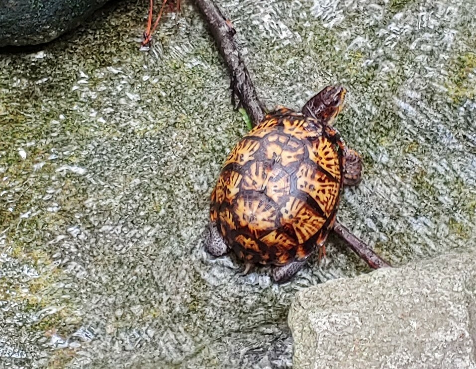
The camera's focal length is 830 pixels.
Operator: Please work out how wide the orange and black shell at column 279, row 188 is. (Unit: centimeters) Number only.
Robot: 10.1
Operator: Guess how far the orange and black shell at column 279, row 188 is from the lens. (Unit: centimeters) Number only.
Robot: 68.6
